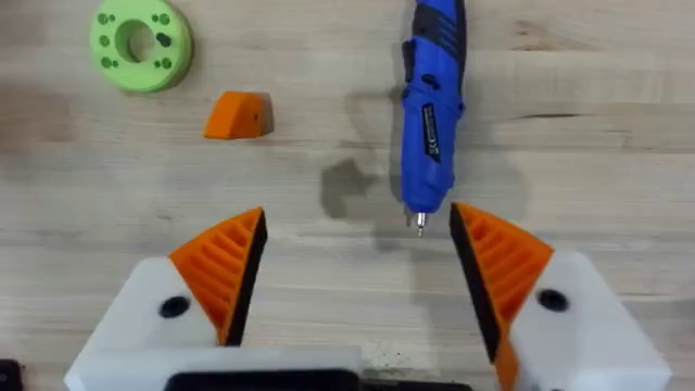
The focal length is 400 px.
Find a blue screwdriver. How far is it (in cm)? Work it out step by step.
Position in the image: (436, 48)
Edge pixels: (404, 118), (460, 118)
Size in the image = 460 - 404 = 56 px
Real size: about 4.8 cm
Distance = focal length * real size / size in the image = 400 * 4.8 / 56 = 34.3 cm
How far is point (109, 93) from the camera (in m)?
0.388
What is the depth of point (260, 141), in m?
0.388
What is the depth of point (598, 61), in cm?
35.9
